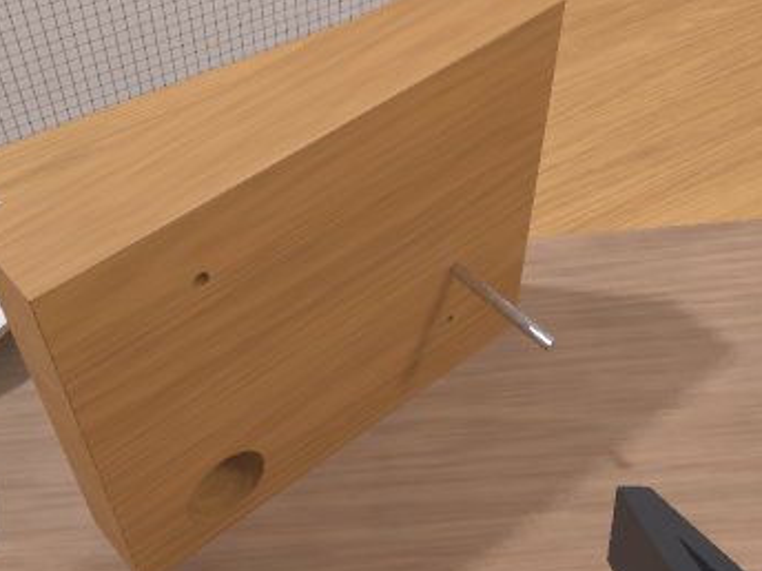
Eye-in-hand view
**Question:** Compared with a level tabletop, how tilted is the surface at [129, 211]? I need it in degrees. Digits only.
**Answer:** 0

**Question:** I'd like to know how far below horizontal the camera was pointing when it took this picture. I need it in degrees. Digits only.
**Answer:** 49

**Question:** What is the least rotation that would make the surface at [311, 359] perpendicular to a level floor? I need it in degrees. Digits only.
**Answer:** 0

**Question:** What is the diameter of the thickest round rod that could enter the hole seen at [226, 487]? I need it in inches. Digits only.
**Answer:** 1.4

